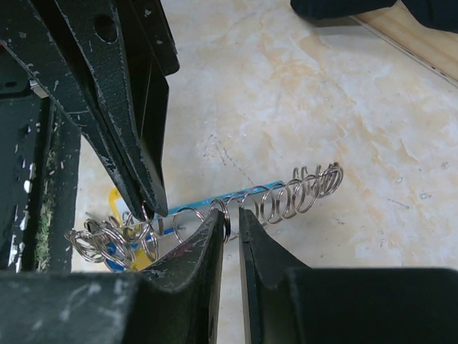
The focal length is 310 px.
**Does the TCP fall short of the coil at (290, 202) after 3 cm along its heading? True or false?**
true

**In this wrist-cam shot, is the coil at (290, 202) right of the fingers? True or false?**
true

